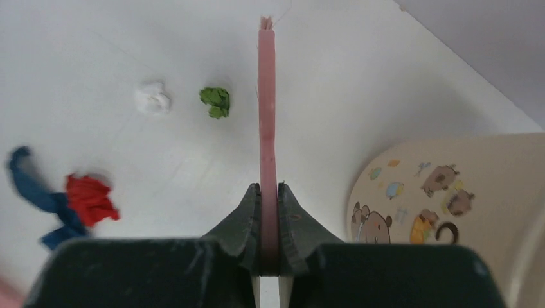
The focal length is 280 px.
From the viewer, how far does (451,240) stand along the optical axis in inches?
7.53

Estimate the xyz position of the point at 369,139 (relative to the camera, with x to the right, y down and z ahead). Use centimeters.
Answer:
(13.2, -2.3, 37.7)

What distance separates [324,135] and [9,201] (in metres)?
0.37

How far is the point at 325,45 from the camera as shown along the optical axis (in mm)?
356

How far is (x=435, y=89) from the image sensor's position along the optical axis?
0.39m

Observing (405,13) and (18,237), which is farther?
(405,13)

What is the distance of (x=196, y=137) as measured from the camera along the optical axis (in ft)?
1.10

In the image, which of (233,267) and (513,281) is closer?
(233,267)

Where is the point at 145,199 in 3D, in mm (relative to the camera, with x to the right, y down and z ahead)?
(-152, 52, 331)

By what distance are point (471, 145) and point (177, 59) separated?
0.31 meters

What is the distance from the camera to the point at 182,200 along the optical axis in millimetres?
339

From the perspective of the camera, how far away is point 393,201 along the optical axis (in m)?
0.27

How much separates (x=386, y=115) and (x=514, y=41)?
0.16 m

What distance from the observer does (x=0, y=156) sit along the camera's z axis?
30.0 cm

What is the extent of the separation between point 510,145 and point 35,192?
0.46 m

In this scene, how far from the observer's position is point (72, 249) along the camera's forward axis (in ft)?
0.11

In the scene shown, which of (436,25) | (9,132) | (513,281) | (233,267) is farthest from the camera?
(436,25)
